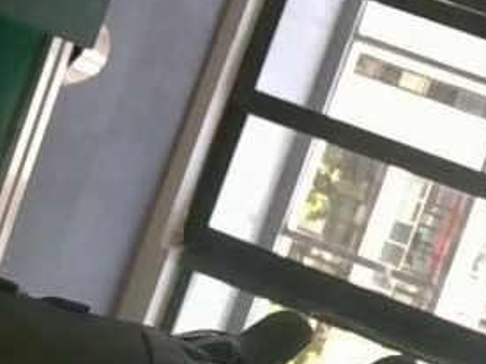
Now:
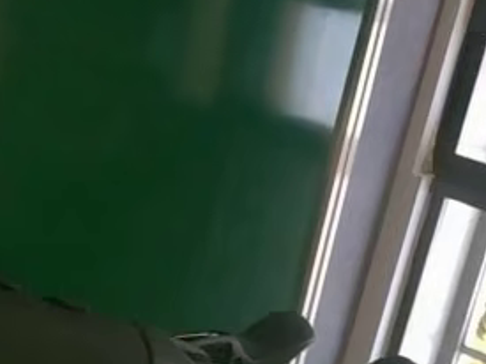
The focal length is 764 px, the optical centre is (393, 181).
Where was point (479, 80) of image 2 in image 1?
[238, 154]
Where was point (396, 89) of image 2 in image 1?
[149, 155]
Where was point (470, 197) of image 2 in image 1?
[222, 272]
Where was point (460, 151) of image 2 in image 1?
[213, 223]
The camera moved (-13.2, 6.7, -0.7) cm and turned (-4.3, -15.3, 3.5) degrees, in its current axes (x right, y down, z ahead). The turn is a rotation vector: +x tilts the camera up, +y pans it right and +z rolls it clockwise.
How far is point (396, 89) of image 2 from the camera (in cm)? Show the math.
Same point in image 1: (149, 155)
Lens distortion: small
With the camera's turn undone = (149, 155) rotated by (4.3, 15.3, -3.5) degrees = (357, 108)
Disparity in x = 357 - 396 = -39 px
Pixels from centre = 357 - 393 = -36 px
Depth = (focal length · move right - pixels from centre · move ahead) / disparity = (764 · (-13.2) - (-36) · (-0.7)) / (-39) = (-10084.8 - 25.2) / (-39) = -10110 / (-39) = 259.2 cm
